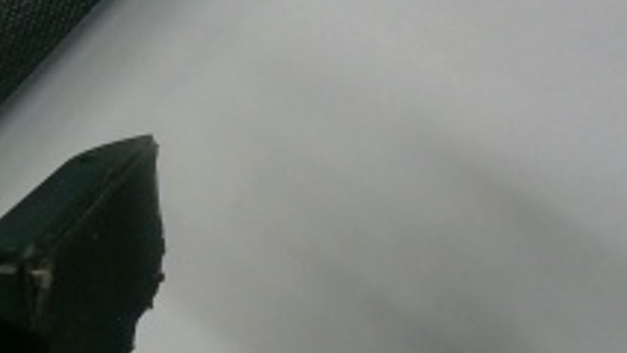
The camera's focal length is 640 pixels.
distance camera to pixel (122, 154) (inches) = 3.5
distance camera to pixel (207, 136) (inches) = 9.4
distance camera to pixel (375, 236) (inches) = 8.4
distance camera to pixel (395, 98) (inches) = 9.3
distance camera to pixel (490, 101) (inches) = 9.1
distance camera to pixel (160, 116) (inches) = 9.6
